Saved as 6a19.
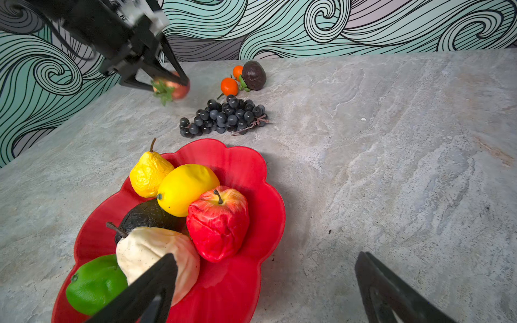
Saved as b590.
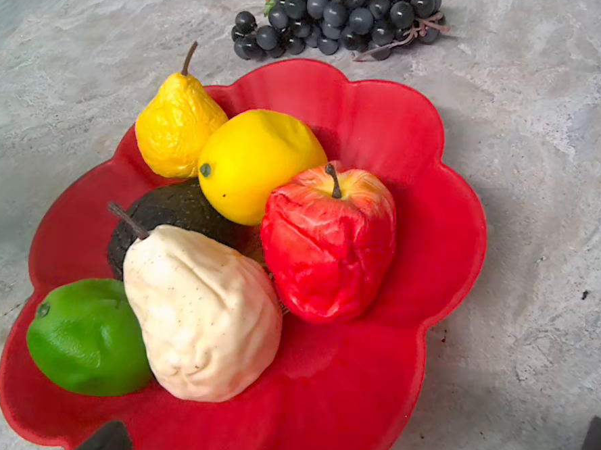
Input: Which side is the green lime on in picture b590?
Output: Left
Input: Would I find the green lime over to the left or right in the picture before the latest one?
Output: Left
